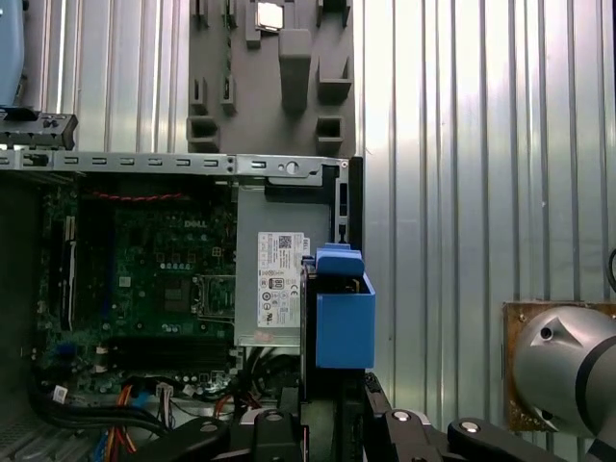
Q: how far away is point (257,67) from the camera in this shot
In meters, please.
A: I'd say 0.471 m.
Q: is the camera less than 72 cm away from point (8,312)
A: Yes.
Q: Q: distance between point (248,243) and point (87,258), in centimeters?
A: I'd say 20.0 cm.
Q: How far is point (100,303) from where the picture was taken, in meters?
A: Its depth is about 0.422 m.
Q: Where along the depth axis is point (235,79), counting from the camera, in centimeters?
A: It's about 46.9 cm away.
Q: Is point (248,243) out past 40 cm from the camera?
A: No.
